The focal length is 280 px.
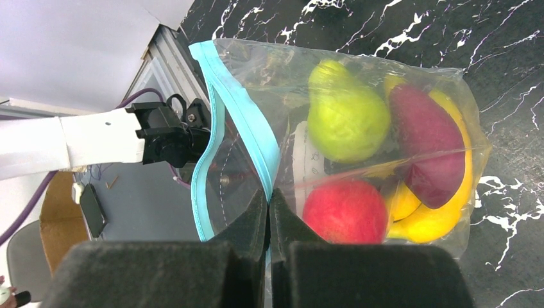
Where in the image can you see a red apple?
(346, 212)

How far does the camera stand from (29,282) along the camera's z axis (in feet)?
3.34

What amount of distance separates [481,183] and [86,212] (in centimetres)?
89.9

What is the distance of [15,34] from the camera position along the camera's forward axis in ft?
1.64

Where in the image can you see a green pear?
(346,122)

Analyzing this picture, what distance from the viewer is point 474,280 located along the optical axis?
27.6 cm

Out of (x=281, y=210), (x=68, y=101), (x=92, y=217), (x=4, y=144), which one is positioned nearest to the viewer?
(x=281, y=210)

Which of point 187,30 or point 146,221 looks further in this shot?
point 146,221

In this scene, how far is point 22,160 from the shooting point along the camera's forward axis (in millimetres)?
301

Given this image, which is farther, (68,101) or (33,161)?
(68,101)

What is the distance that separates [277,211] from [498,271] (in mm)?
284

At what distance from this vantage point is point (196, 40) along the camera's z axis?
553 mm

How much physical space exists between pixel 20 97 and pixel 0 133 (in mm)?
409

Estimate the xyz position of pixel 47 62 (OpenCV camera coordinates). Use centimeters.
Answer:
(-46.1, -19.3, 56.3)

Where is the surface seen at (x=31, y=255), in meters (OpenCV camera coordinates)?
(-0.936, 0.381, 1.067)

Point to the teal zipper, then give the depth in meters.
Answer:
[237, 108], 0.133 meters

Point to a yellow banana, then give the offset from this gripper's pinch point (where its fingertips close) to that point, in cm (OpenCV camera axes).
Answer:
[442,212], offset (14.9, 2.9, 8.9)

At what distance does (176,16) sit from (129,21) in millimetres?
97

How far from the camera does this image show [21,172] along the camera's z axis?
0.31 metres

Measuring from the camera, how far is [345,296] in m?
0.03

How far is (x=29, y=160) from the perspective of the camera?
0.31 meters
